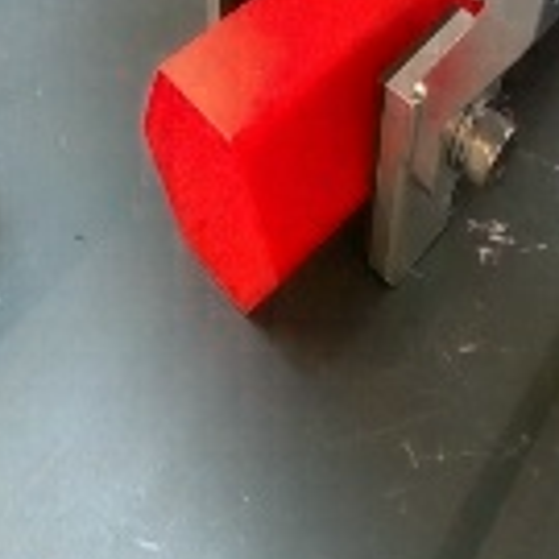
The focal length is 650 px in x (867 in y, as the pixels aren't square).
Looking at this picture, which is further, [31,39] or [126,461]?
[31,39]

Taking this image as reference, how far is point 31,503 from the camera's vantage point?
116 millimetres

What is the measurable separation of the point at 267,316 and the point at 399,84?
0.045 meters

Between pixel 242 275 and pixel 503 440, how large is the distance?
0.180 feet

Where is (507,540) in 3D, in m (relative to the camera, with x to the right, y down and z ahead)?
(0.035, 0.030, 0.097)

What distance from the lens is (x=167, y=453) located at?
0.120 metres

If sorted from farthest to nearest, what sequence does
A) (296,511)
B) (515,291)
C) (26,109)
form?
(26,109)
(515,291)
(296,511)

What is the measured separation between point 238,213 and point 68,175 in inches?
2.23

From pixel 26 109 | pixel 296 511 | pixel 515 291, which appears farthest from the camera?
pixel 26 109

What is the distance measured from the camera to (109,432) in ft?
0.402

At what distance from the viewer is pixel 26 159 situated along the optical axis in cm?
15.5

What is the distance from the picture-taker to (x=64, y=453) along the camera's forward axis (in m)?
0.121

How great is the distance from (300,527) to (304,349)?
28 millimetres

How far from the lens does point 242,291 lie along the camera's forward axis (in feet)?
0.423

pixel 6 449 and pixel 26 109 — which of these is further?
pixel 26 109

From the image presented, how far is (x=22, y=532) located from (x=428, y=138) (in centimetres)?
8.8

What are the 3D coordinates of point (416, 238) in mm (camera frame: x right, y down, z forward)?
(27, -6, 129)

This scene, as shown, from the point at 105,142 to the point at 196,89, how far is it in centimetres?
5.2

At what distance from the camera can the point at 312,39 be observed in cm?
11.9

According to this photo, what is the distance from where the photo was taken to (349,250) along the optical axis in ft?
0.464

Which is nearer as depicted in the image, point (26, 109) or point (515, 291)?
point (515, 291)

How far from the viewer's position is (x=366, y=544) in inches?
4.40

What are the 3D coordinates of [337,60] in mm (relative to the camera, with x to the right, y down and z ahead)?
(11, -30, 117)
